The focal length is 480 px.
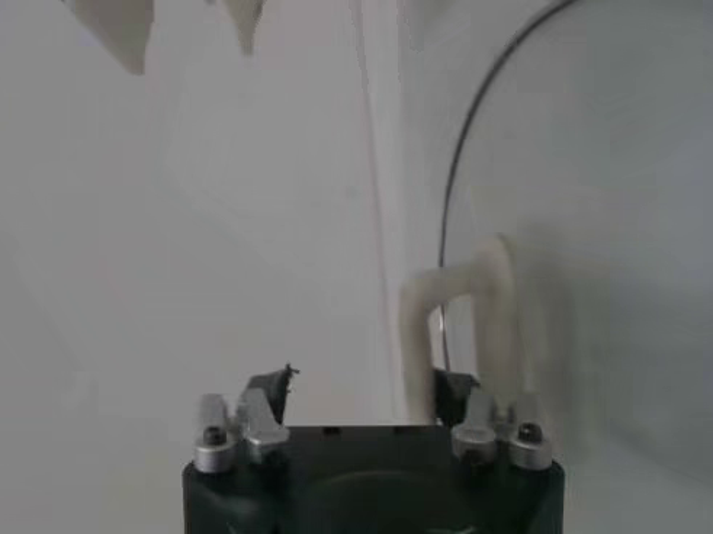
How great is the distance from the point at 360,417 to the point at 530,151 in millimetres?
398

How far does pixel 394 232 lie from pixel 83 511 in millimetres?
424

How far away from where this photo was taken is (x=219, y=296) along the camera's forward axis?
51.1 centimetres

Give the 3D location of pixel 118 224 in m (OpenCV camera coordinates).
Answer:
(-0.250, -0.045, 0.489)

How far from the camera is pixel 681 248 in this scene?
15.1 centimetres

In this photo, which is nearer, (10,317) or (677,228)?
(677,228)

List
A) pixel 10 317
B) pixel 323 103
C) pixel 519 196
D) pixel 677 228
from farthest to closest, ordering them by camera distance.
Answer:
pixel 323 103 → pixel 10 317 → pixel 519 196 → pixel 677 228

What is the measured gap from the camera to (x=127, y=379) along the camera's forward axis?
1.588 ft

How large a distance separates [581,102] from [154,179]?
1.426 feet

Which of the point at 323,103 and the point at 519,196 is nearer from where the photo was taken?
the point at 519,196

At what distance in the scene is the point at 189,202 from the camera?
50.8 centimetres

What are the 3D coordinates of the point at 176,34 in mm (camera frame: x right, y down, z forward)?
(-196, -253, 509)

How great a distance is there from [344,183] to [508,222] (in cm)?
31.9

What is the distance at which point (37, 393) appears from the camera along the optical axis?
46.2 cm

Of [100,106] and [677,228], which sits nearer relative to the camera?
[677,228]

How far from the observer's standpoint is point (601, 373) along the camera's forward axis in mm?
192

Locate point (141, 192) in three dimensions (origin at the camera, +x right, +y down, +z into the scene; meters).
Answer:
(-0.228, -0.079, 0.496)

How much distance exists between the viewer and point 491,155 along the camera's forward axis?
0.266 m

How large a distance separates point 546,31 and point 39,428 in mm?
543

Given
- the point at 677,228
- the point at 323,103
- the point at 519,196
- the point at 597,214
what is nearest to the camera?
the point at 677,228

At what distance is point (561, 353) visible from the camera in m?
0.217

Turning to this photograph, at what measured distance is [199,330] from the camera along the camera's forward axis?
1.655ft
